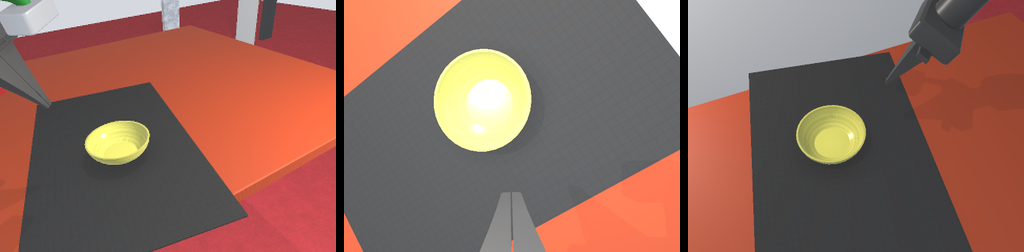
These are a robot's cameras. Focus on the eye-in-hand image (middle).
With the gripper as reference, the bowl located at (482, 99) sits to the left.
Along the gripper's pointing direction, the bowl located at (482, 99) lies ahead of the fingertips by 154 mm.
